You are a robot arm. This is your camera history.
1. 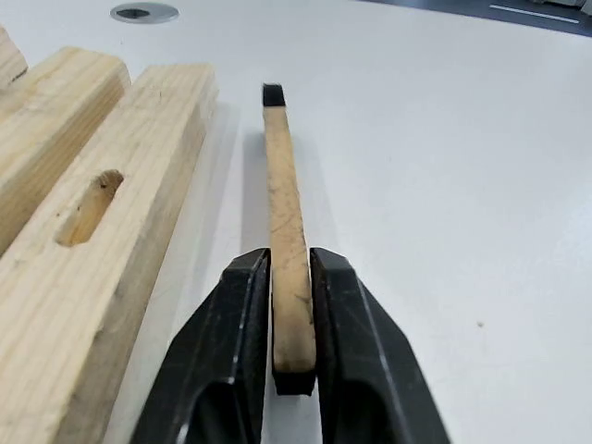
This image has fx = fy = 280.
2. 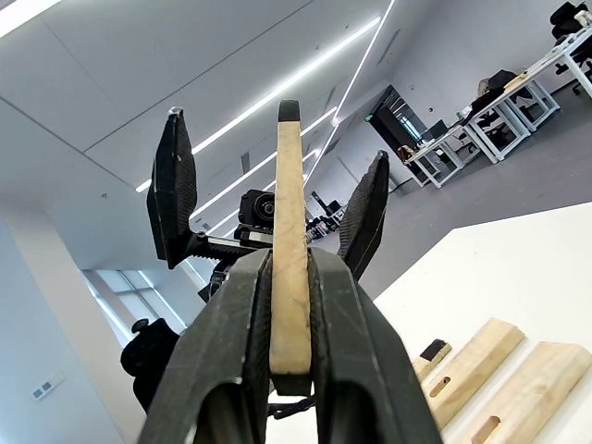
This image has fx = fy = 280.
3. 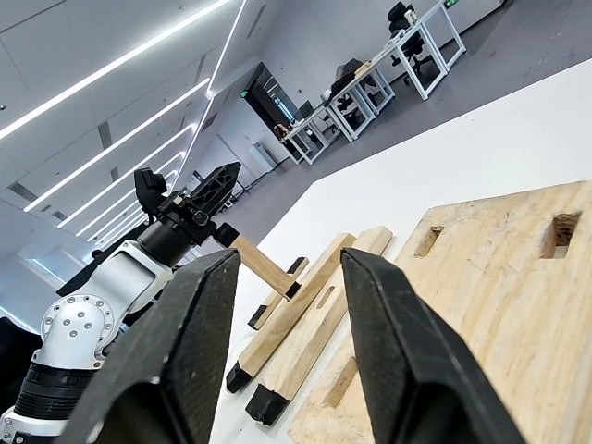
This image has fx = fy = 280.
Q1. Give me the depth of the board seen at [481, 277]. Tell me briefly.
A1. Around 18.1 cm.

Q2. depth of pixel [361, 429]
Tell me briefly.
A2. About 16.3 cm.

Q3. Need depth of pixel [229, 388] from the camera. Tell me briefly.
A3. Looks like 33.1 cm.

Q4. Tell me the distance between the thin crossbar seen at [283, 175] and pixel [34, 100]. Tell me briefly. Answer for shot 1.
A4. About 11.1 cm.

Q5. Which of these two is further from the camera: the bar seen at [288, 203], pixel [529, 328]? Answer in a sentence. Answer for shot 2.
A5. Pixel [529, 328] is the more distant one.

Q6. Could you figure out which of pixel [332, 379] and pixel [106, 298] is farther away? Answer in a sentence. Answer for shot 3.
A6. Pixel [106, 298] is more distant.

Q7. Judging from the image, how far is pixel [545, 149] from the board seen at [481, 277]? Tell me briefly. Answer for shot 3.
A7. roughly 17.9 cm

